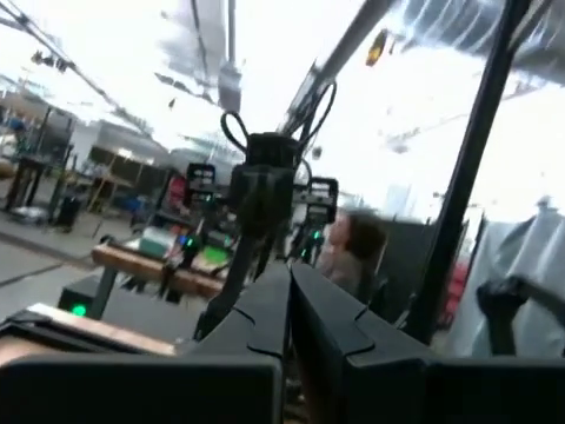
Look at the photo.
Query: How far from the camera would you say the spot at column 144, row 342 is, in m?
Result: approximately 0.799 m
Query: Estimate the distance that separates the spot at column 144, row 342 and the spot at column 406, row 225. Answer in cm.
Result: approximately 368.8 cm
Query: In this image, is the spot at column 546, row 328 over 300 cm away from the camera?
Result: nope
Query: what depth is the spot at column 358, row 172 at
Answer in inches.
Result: approximately 202.1 in
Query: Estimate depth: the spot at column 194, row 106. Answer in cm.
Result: approximately 546.0 cm
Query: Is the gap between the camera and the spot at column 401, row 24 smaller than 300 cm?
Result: yep
